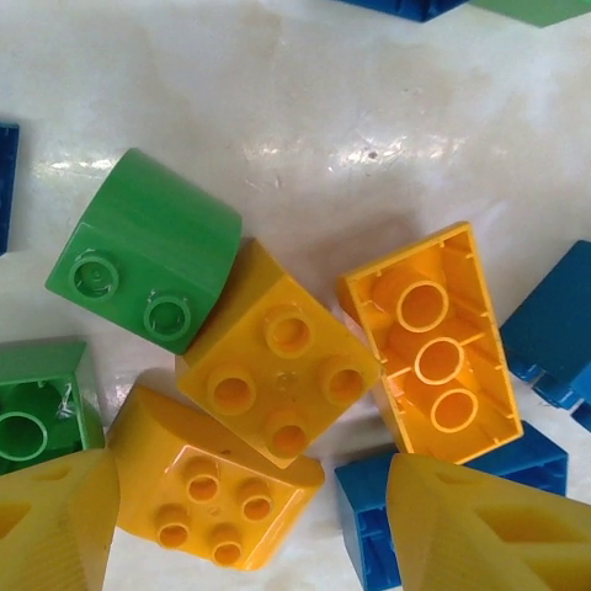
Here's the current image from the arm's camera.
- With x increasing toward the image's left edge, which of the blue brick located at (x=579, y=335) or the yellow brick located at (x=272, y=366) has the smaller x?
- the blue brick
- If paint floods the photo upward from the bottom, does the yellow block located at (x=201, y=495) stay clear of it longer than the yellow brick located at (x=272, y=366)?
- no
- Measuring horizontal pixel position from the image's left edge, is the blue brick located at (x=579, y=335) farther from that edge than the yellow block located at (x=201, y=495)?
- yes
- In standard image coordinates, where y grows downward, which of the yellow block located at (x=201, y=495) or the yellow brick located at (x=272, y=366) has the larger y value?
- the yellow block
